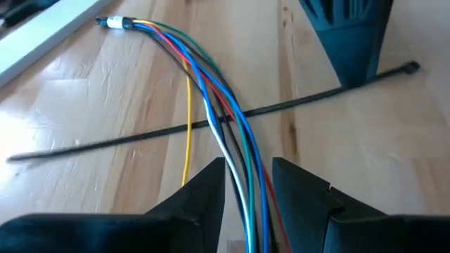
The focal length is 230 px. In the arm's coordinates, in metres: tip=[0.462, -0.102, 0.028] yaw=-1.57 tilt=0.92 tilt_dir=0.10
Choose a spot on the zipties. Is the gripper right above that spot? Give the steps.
Zipties: at (204, 126)
Where the gripper would land: (250, 187)
Gap right in the picture: about -0.030 m
Gap up in the picture: about 0.045 m
Picture right, in the arm's axes = (cos(yaw), sin(yaw)) = (cos(-1.57), sin(-1.57)) = (0.001, -1.000)
Picture up, in the arm's axes = (-sin(yaw), cos(yaw)) = (1.000, 0.001)
Move = gap right * picture right + gap up * picture up = -0.030 * (0.001, -1.000) + 0.045 * (1.000, 0.001) = (0.045, 0.030) m
New position = tip + move = (0.462, -0.102) + (0.045, 0.030) = (0.507, -0.072) m
Length of the move = sqrt(0.045^2 + 0.030^2) = 0.054 m
Lined up (within 0.02 m)? 0.054 >= 0.02, so no
